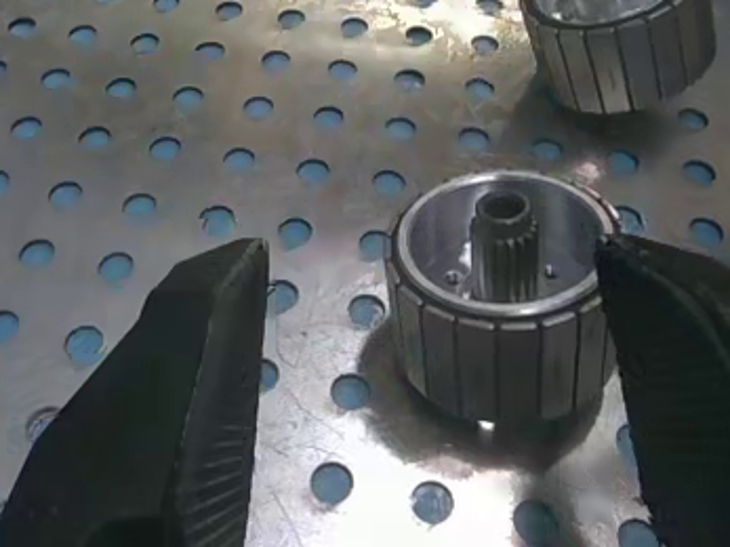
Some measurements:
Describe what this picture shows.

Two black gripper fingers reach toward a round metal part with a ridged center post on a perforated metal surface, with another similar part behind it.

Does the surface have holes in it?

Yes, it is covered in round holes.

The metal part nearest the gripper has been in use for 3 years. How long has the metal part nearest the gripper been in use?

It has been in use for 3 years.

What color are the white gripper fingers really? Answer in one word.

Black

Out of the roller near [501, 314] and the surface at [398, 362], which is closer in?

The roller near [501, 314] is closest.

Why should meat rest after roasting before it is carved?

Resting helps the meat hold on to its juices when it is cut.

